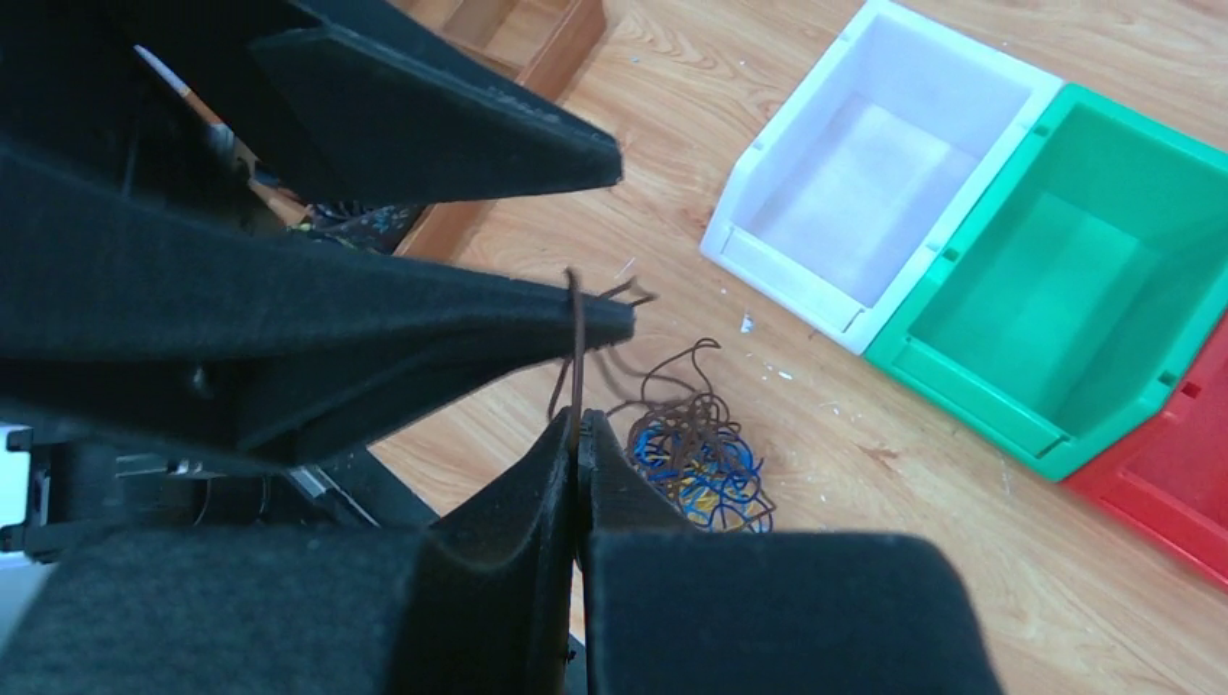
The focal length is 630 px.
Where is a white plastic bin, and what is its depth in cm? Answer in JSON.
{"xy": [868, 167], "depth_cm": 42.8}
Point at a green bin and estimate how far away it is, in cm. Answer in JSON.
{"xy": [1054, 319], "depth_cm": 38.3}
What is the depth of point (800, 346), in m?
0.407
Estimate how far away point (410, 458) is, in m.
0.433
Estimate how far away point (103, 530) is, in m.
0.305
